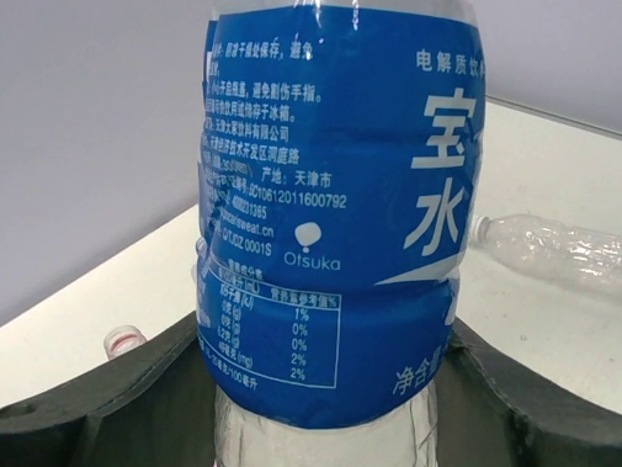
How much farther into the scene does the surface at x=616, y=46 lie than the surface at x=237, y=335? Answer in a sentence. Taking the surface at x=237, y=335 as the reference, the surface at x=616, y=46 is farther away by 68.2 centimetres.
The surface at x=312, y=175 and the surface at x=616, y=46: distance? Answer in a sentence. Measured point to point, the surface at x=312, y=175 and the surface at x=616, y=46 are 87.7 centimetres apart.
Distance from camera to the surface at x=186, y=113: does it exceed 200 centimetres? No.
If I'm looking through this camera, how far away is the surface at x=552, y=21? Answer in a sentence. The surface at x=552, y=21 lies at roughly 83.5 centimetres from the camera.
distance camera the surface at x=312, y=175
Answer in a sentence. The camera is separated from the surface at x=312, y=175 by 8.1 centimetres.
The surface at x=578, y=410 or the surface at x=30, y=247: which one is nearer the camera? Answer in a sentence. Between the surface at x=578, y=410 and the surface at x=30, y=247, the one more in the foreground is the surface at x=578, y=410.
